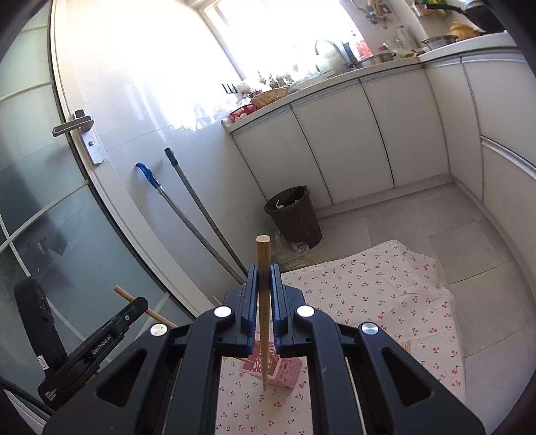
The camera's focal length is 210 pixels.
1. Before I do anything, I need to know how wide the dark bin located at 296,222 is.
roughly 21.7 cm
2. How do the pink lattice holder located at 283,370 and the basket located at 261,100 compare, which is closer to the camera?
the pink lattice holder
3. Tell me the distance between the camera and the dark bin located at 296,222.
roughly 104.6 cm
